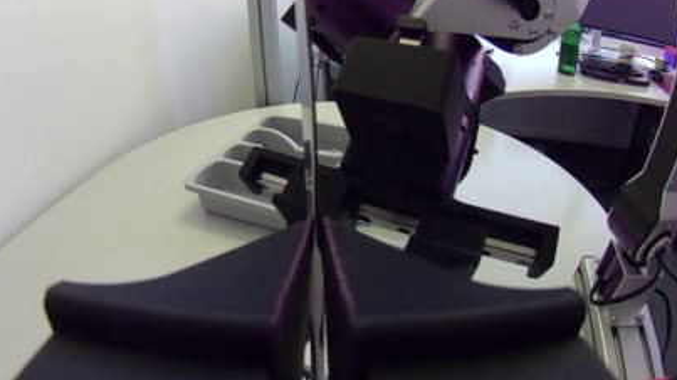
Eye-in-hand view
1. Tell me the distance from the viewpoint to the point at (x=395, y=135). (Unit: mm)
Estimated at 145 millimeters.
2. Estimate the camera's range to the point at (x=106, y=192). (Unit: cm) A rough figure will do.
63 centimeters, roughly.
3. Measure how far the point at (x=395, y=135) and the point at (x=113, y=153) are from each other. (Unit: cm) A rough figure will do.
~81 centimeters
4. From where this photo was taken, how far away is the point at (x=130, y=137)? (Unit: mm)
About 800 millimeters from the camera.
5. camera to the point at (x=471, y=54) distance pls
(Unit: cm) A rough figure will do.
Roughly 20 centimeters.
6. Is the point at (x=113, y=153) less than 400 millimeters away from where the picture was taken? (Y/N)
N
